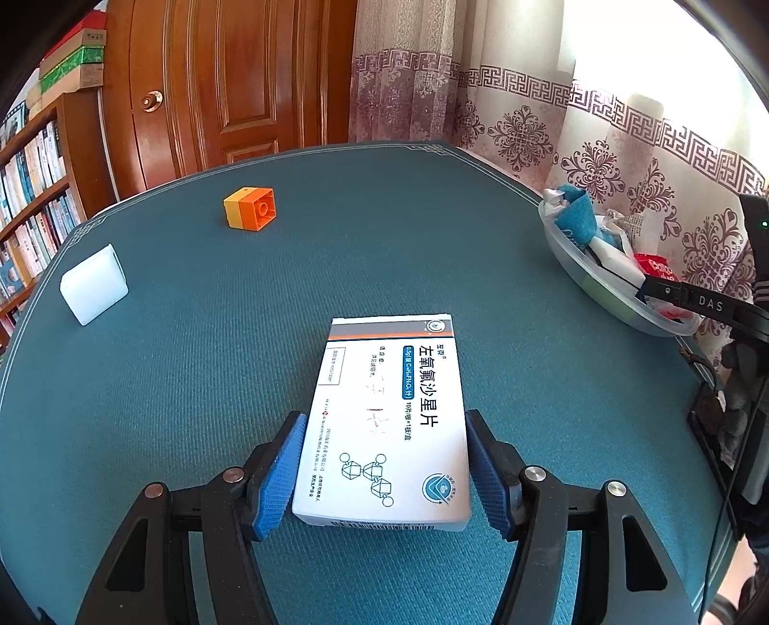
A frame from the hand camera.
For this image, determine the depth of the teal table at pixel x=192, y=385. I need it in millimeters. It's 142 mm away.
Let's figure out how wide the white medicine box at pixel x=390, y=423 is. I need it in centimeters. Close to 6.2 cm.
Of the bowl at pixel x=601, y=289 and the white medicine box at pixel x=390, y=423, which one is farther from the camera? The farther one is the bowl.
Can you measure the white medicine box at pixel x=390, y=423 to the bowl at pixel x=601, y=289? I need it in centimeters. 20.5 cm
